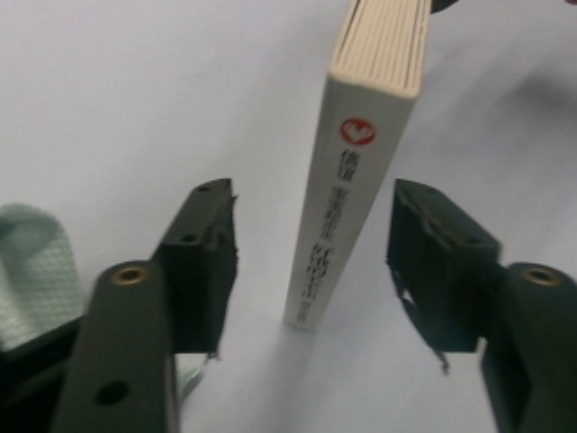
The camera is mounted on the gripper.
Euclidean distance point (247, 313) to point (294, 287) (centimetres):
4.9
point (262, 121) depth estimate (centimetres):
23.9
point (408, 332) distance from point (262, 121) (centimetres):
14.5
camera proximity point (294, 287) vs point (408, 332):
point (294, 287)
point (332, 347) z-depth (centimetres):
17.0
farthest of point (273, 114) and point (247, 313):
point (273, 114)
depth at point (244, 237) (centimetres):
19.5
